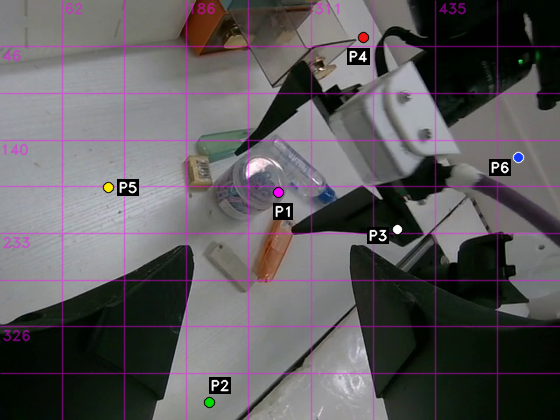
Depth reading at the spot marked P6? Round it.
25 inches.
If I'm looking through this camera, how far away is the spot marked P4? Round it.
26 inches.
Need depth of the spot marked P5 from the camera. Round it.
12 inches.
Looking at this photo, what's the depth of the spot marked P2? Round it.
12 inches.
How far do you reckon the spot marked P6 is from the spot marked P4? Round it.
15 inches.
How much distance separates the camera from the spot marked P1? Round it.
14 inches.
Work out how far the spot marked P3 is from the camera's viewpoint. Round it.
9 inches.
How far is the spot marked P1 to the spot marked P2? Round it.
8 inches.
